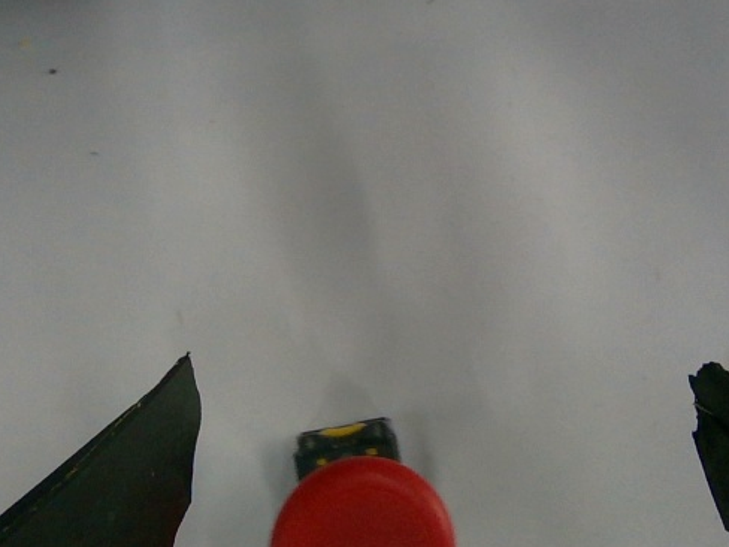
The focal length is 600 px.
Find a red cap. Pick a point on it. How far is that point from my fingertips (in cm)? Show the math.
Where the fingertips would meet: at (441, 397), depth ≈ 10.0 cm
Red cap: at (365, 537), depth ≈ 11.9 cm
Ahead = object depth - fingertip depth = 11.9 - 10.0 = 1.9 cm
Right of the fingertips ≈ -1.4 cm
Down from the fingertips ≈ 3.2 cm
Distance = sqrt(ahead^2 + right^2 + down^2) = sqrt(1.9^2 + (-1.4)^2 + 3.2^2) = 4.0 cm
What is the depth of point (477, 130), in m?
0.214
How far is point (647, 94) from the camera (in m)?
0.219
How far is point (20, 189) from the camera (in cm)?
20.3
